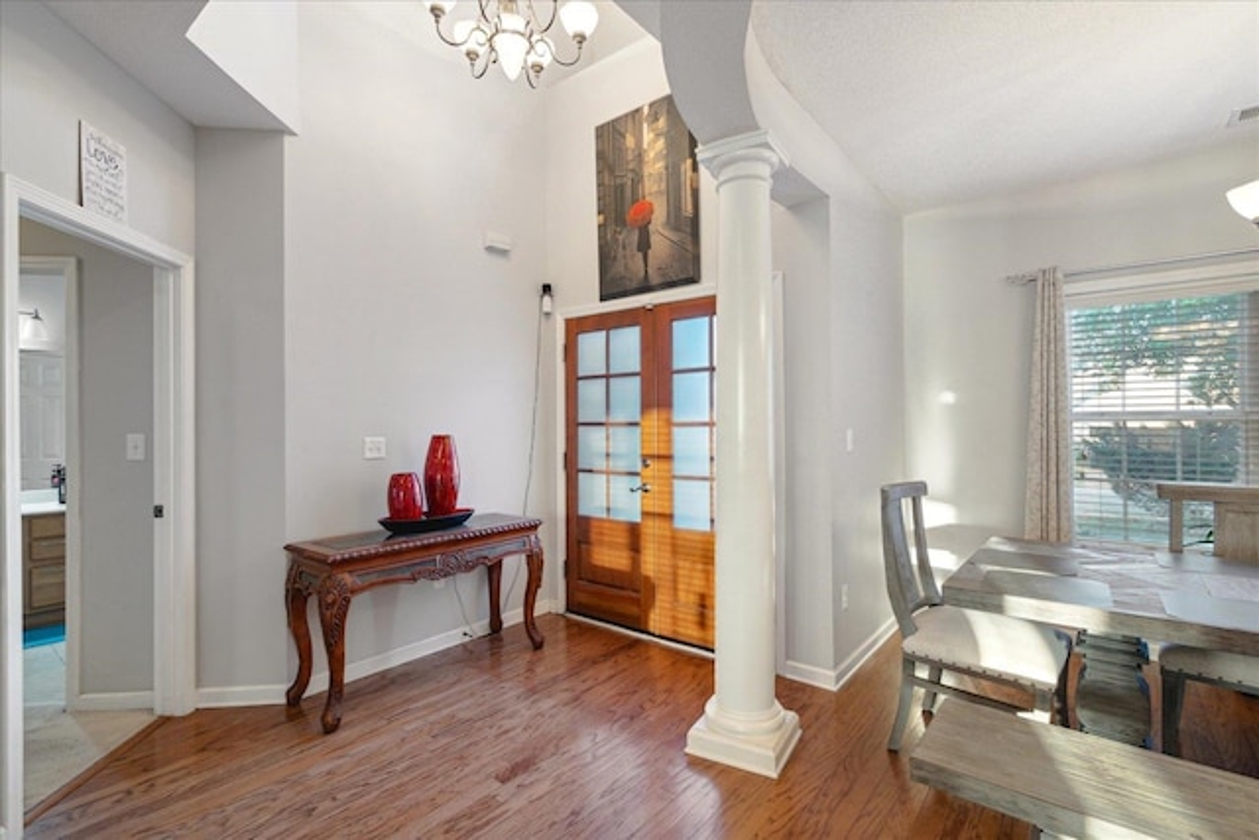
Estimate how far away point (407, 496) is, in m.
2.89
